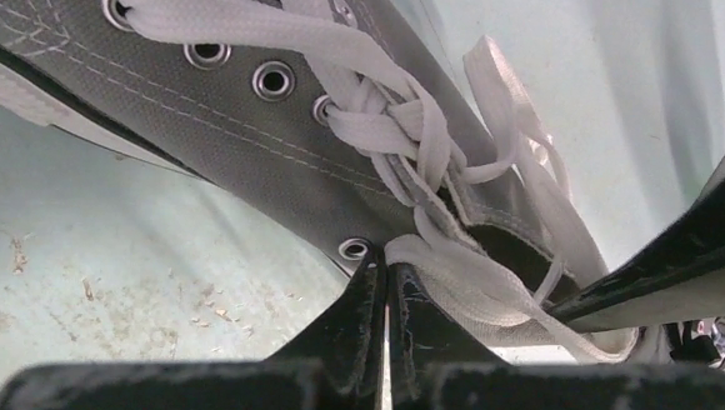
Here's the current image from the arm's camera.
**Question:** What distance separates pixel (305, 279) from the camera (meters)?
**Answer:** Approx. 0.188 m.

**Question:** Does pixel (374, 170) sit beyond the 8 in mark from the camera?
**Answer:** Nope.

